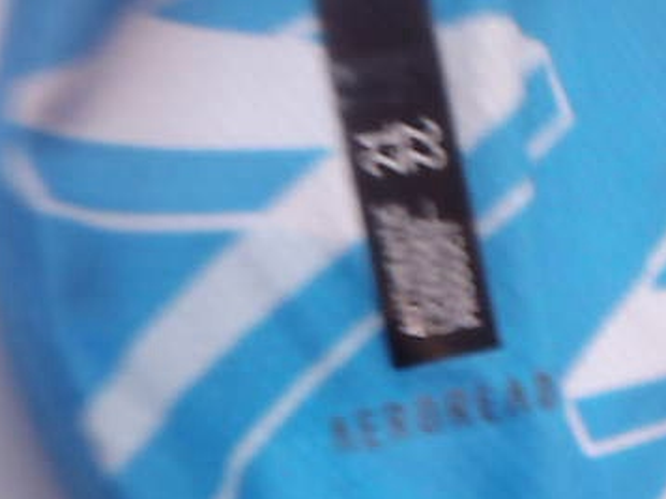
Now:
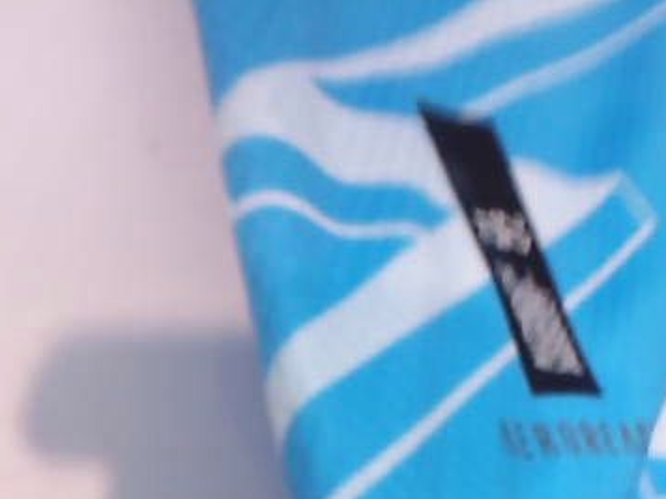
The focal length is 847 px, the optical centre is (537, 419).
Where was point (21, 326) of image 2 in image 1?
out of view
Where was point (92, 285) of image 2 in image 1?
out of view
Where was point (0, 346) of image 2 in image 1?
out of view
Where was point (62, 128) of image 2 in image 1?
out of view
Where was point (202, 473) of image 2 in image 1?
out of view
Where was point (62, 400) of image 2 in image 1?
out of view
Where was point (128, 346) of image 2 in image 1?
out of view
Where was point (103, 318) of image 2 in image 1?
out of view
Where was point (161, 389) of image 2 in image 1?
out of view
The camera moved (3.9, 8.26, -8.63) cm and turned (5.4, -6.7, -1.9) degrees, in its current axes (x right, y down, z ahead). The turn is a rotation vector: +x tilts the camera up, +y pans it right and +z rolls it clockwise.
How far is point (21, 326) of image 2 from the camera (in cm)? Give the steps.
Same point in image 1: out of view, so can't triangulate
Depth by eye ≈ 16.2 cm
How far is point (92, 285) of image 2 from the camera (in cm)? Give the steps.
Same point in image 1: out of view, so can't triangulate
Depth by eye ≈ 16.7 cm
